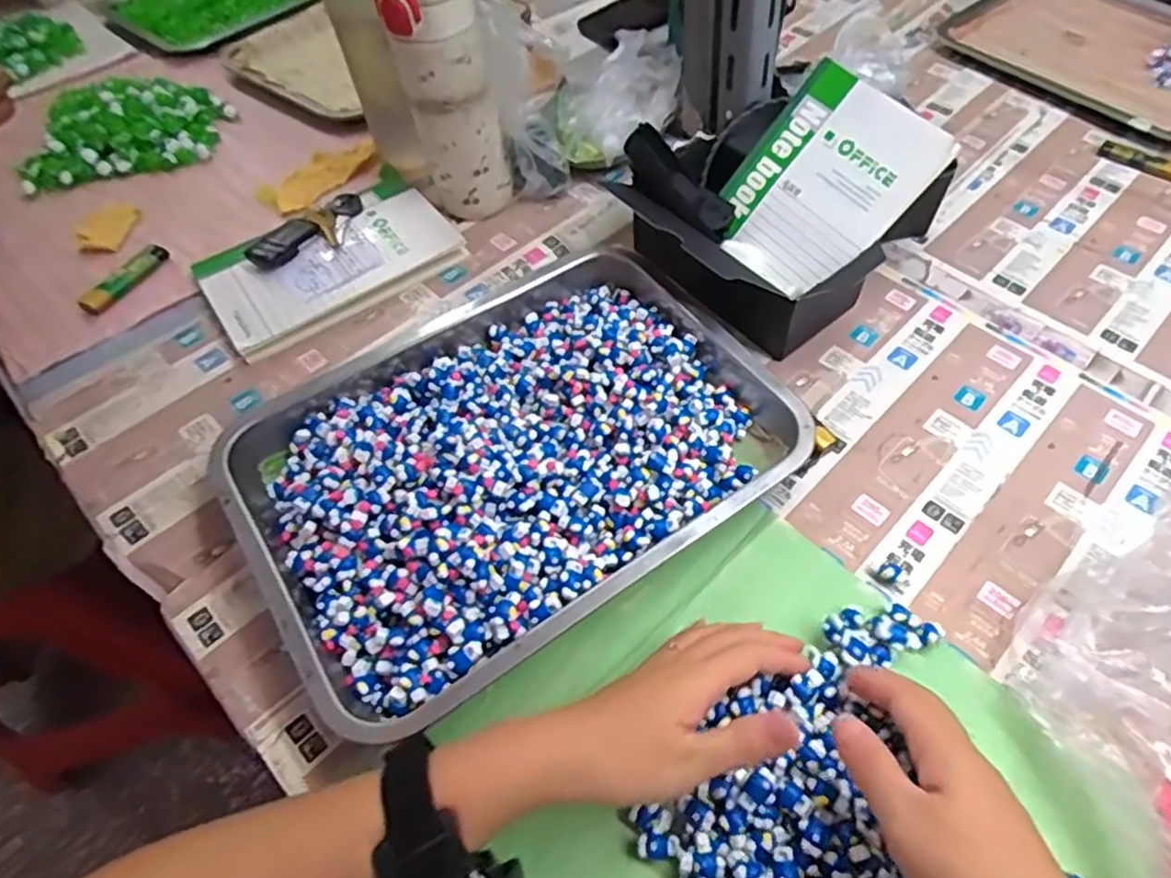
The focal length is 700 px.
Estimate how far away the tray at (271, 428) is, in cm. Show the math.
Endpoints: (266, 604), (759, 358)
Real size ~ 37.3 cm
Apparent size = sqrt((759 - 266)**2 + (604 - 358)**2) = 551 px
Depth = focal length * real size / apparent size = 700 * 37.3 / 551 = 47.4 cm
